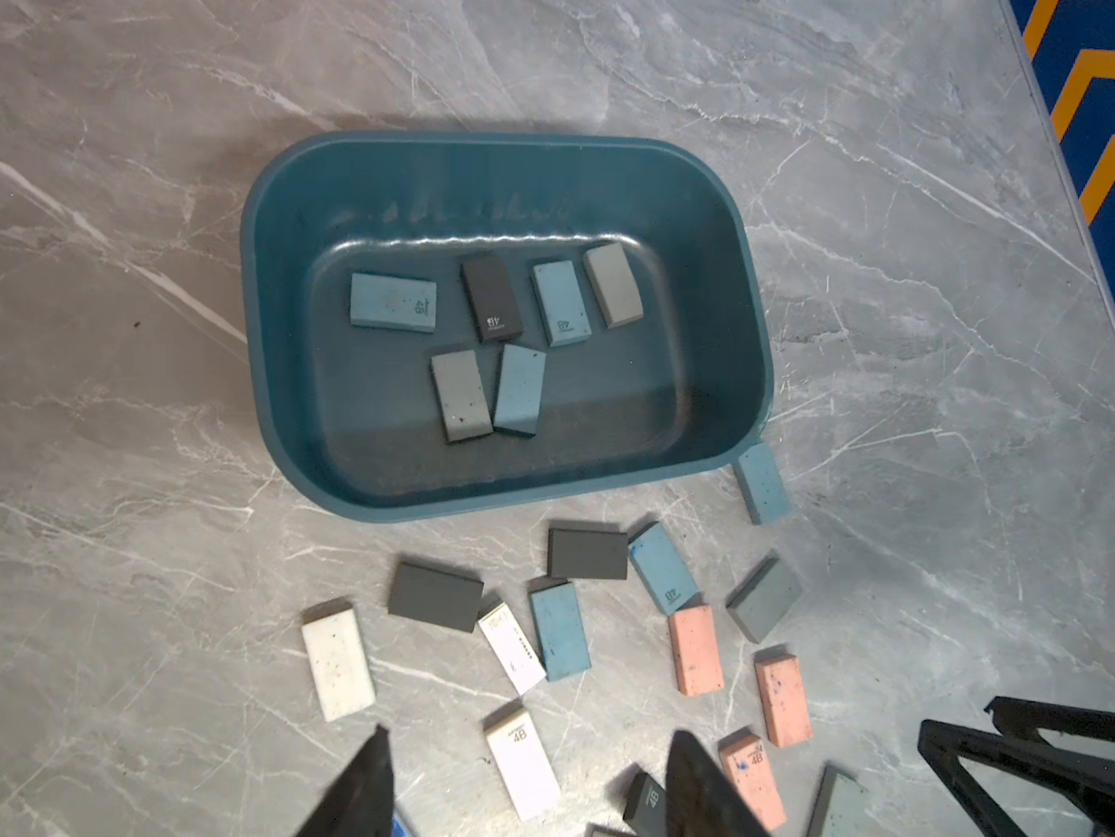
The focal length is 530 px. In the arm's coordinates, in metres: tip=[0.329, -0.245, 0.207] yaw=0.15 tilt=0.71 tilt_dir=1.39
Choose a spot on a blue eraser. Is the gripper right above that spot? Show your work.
Blue eraser: at (761, 482)
Where the gripper would land: (438, 639)
Gap right in the picture: about 0.195 m
Gap up in the picture: about 0.083 m
Picture right, in the arm's axes = (cos(yaw), sin(yaw)) = (cos(0.15), sin(0.15)) = (0.989, 0.149)
Picture up, in the arm's axes = (-sin(yaw), cos(yaw)) = (-0.149, 0.989)
Move = gap right * picture right + gap up * picture up = 0.195 * (0.989, 0.149) + 0.083 * (-0.149, 0.989) = (0.180, 0.111) m
New position = tip + move = (0.329, -0.245) + (0.180, 0.111) = (0.509, -0.134) m
Distance to move = sqrt(0.180^2 + 0.111^2) = 0.211 m
Lined up (within 0.02 m)? 0.211 >= 0.02, so no
